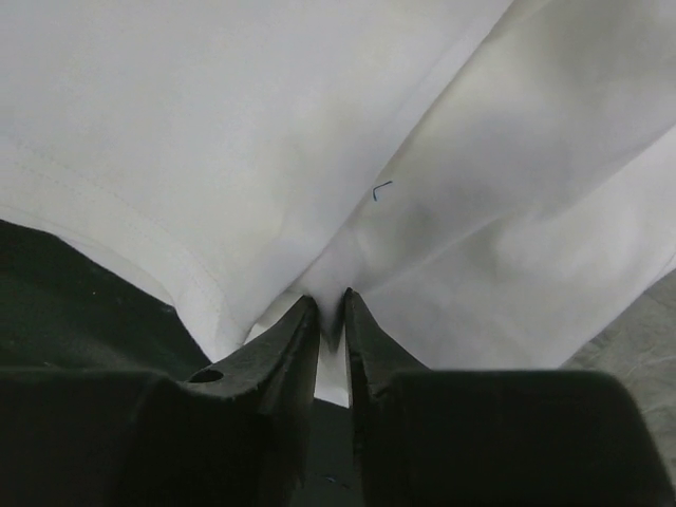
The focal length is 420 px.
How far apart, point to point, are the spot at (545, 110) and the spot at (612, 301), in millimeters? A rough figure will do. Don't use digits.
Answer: Seventy-five millimetres
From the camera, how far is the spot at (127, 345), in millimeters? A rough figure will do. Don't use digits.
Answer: One hundred sixty-seven millimetres
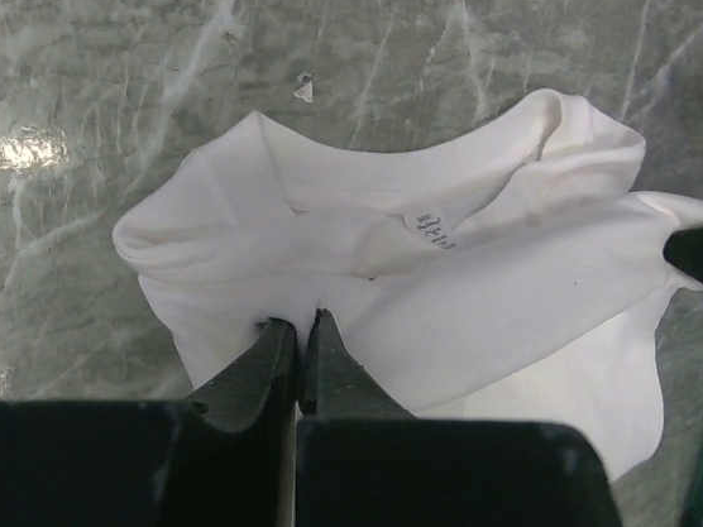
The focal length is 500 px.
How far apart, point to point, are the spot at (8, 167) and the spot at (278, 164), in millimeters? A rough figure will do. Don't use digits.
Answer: Ninety-four millimetres
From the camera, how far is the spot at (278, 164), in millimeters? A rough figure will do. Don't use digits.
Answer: One hundred ninety-seven millimetres
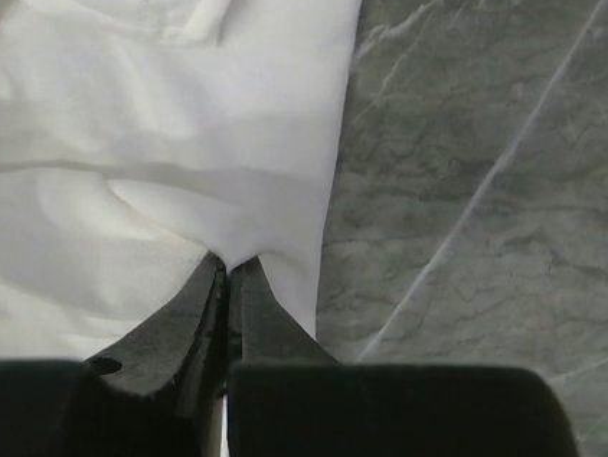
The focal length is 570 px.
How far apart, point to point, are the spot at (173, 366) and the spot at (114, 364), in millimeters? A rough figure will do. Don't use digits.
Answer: Eight millimetres
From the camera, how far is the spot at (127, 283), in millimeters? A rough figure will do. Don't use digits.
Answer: One hundred sixty-nine millimetres
